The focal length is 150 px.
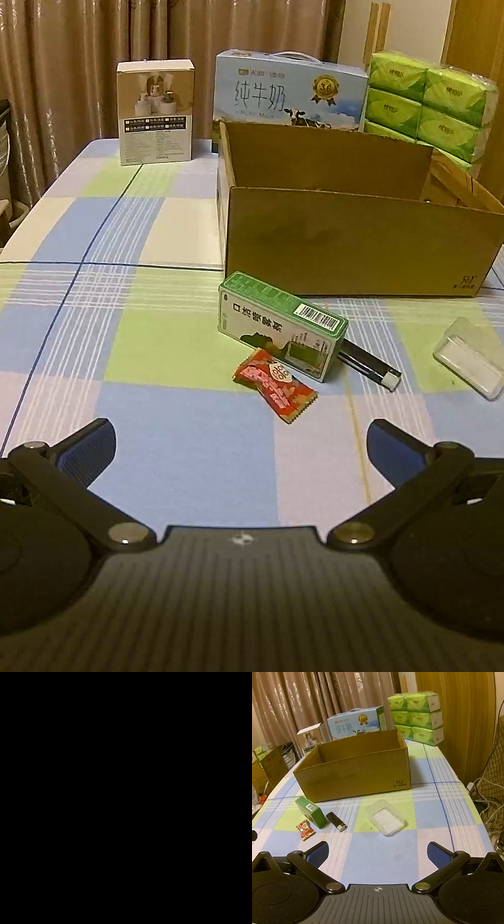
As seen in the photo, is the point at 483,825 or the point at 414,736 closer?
the point at 483,825

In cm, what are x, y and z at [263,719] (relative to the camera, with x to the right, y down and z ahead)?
(-153.8, -108.7, 140.0)

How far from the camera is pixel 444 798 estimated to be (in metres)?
0.384

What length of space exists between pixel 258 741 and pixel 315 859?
7.744 feet

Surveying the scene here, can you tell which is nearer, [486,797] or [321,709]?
[486,797]

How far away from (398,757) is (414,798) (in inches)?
4.69

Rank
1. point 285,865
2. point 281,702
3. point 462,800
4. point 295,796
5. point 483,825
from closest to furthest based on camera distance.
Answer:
point 285,865 → point 483,825 → point 462,800 → point 295,796 → point 281,702

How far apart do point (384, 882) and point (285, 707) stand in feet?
6.385

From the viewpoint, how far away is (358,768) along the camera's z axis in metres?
0.393

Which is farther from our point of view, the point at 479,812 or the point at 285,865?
the point at 479,812

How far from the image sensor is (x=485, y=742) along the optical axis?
0.747 metres

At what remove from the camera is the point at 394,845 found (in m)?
0.303

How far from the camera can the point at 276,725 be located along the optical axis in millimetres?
1491

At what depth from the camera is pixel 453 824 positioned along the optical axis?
1.029 ft

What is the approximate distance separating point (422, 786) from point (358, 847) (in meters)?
0.260

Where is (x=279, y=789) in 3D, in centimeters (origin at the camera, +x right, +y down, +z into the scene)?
(-47.9, -4.9, 62.2)

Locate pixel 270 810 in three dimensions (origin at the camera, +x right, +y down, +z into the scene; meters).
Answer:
(-0.438, 0.043, 0.502)

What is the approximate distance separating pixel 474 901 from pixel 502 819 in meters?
0.850

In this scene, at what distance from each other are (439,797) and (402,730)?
0.512 metres

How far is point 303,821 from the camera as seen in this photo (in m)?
0.392

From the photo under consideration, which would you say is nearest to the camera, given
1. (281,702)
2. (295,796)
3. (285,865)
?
(285,865)

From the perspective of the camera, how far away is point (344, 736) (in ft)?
2.395

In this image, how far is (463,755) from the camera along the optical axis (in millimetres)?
823
